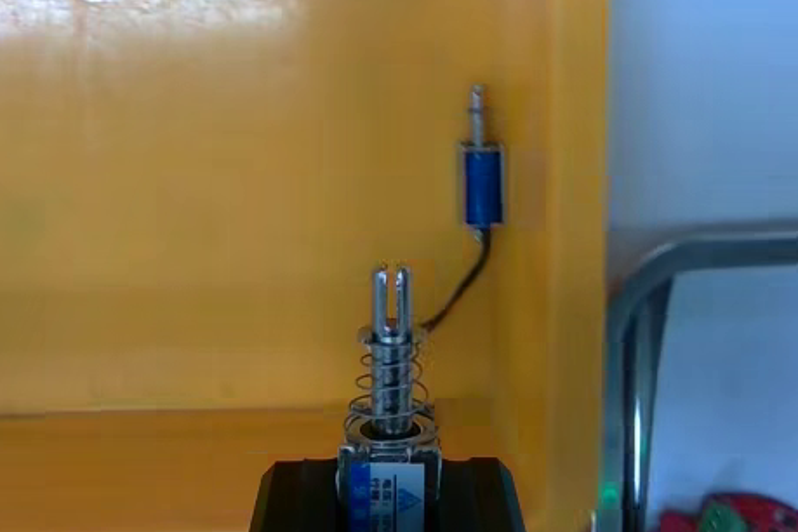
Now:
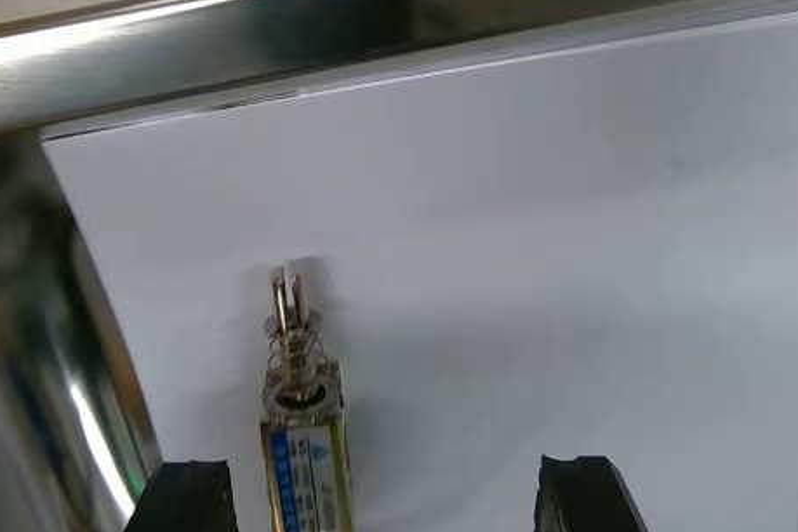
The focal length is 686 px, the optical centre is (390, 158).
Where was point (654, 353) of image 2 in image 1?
out of view
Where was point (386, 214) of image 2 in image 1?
[781, 312]
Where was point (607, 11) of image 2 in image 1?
out of view
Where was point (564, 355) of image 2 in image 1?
out of view
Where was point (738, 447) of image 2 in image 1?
out of view
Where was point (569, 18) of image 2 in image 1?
out of view
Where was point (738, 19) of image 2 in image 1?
out of view
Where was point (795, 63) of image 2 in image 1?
out of view
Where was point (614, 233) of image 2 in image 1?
out of view
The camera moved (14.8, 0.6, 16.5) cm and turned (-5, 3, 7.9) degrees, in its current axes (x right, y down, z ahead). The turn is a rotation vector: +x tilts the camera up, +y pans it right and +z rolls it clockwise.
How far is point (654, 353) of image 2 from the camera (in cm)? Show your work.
Same point in image 1: out of view, so can't triangulate
Estimated depth ≈ 13.1 cm
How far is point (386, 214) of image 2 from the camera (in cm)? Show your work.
Same point in image 1: (781, 312)
Lens distortion: small
Corrected for the turn = (781, 312) rotated by (5, -3, -7.9) degrees = (743, 197)
Parallax in x = 743 − 386 = 357 px
Pixels from centre = 743 − 390 = 353 px
Depth = (focal length × move right − pixels from centre × move ahead) / parallax = (686 × 14.8 − 353 × 16.5) / 357 = (10152.8 − 5824.5) / 357 = 4328.3 / 357 = 12.1 cm
